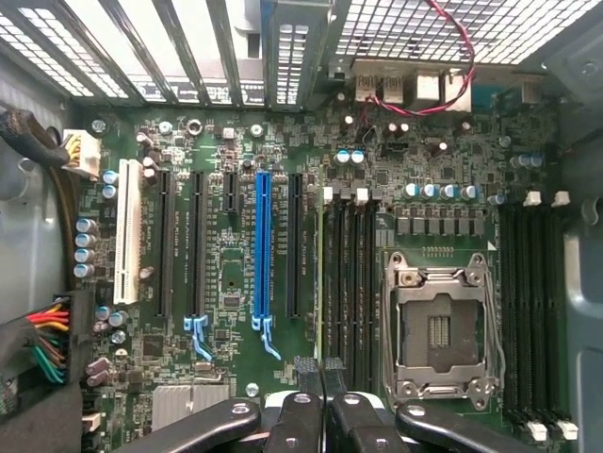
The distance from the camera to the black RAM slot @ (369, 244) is 0.24 m.
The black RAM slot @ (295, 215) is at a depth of 0.24 m.
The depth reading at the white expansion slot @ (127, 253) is 0.22 m.
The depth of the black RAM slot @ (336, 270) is 0.24 m.
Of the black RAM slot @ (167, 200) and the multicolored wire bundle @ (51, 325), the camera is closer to the multicolored wire bundle.
